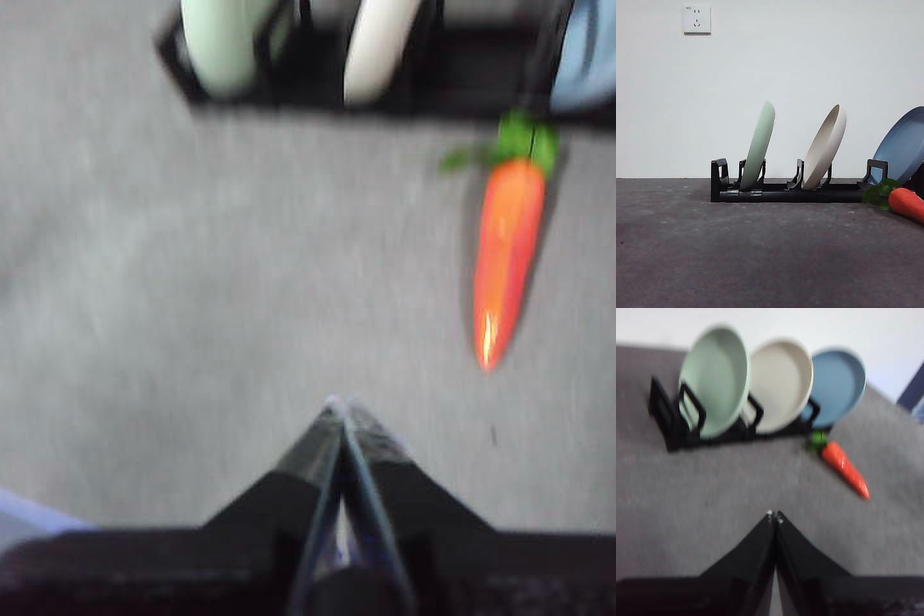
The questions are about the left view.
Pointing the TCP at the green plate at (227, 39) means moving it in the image up.
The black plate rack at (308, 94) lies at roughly 49.3 cm from the camera.
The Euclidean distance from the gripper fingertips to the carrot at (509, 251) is 25.6 cm.
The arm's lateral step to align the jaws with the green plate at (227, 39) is 8.5 cm to the left.
